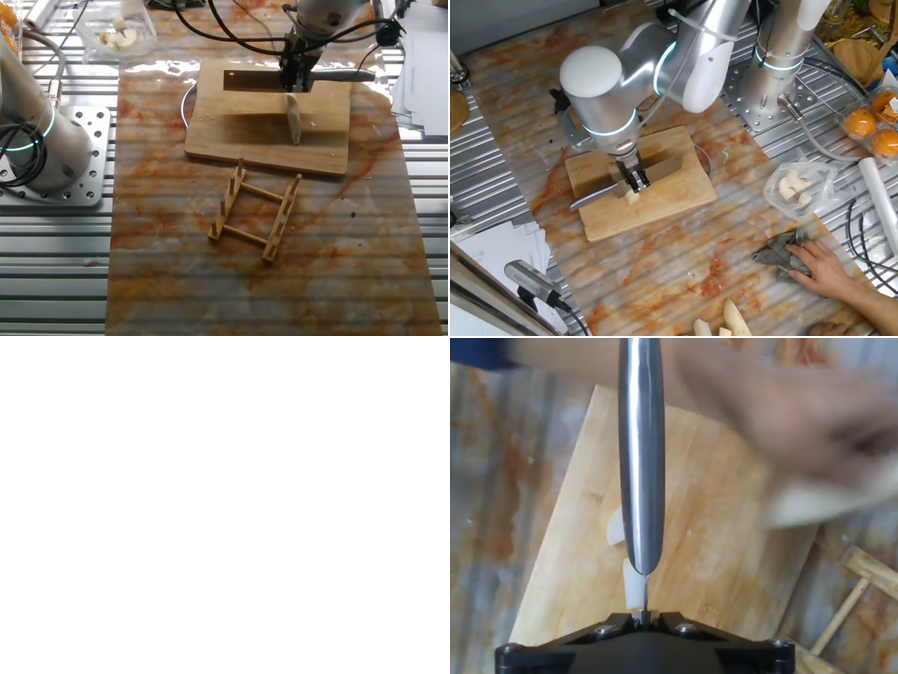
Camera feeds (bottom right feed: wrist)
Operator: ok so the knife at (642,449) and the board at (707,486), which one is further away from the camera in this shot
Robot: The board, by depth.
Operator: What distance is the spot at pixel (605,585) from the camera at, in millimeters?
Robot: It's 386 millimeters away.
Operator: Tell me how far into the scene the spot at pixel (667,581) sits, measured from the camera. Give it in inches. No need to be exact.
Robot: Estimated at 15 inches.
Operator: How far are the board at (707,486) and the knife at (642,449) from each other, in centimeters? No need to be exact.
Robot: They're about 25 centimeters apart.
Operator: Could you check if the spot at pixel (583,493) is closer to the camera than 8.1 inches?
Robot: No
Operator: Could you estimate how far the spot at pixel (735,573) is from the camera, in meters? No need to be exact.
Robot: Looks like 0.40 meters.
